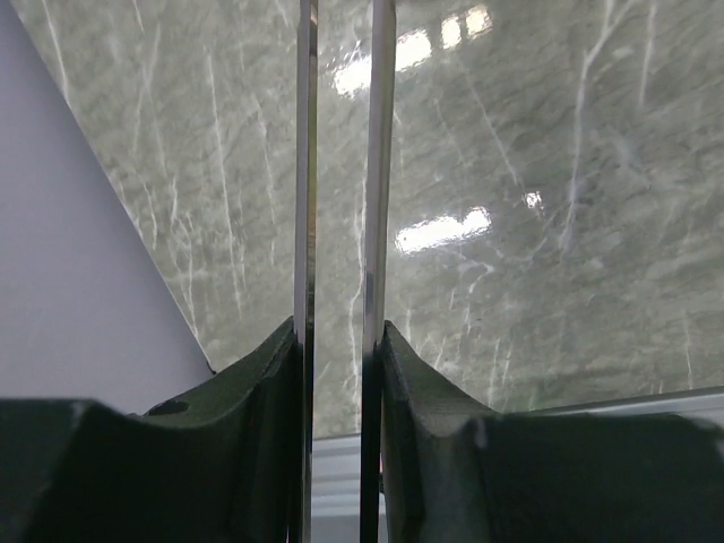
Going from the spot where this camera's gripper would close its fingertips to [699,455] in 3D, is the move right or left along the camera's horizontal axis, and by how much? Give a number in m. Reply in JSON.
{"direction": "right", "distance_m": 0.031}

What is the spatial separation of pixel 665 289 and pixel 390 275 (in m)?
0.172

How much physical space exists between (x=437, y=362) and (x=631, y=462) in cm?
31.1

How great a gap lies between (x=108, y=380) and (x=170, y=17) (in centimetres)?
27.3

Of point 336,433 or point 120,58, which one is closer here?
point 120,58

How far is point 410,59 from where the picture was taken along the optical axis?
0.259 metres

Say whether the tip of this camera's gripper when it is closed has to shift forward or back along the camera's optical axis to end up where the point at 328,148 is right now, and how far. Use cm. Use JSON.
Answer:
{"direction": "forward", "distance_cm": 14.4}

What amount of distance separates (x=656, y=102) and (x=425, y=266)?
0.160 metres

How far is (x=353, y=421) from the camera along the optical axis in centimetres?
38.2

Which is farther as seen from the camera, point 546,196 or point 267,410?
point 546,196

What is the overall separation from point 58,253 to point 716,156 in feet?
1.434

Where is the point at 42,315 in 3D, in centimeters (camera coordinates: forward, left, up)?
(31.7, 23.0, -2.9)

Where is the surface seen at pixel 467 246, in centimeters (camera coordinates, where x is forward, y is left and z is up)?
(29.3, -7.1, 1.9)

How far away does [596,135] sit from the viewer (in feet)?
0.810

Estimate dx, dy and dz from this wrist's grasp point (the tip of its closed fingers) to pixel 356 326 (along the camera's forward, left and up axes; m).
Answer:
(0.193, -0.003, -0.022)

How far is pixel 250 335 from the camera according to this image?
376 millimetres

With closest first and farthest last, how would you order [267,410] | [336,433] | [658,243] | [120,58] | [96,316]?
[267,410]
[658,243]
[120,58]
[96,316]
[336,433]

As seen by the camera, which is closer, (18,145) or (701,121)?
(701,121)

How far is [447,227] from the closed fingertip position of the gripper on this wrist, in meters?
0.163

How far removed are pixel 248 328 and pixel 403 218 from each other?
16.7cm

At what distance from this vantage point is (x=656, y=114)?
0.235m

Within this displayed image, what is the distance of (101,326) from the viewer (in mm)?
355

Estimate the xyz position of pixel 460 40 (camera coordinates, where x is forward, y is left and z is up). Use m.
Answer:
(0.247, -0.057, 0.132)

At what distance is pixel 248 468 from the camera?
0.225 feet

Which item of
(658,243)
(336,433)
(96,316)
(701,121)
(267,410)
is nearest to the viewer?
(267,410)

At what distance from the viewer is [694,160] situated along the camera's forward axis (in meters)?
0.238

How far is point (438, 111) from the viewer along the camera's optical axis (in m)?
0.265
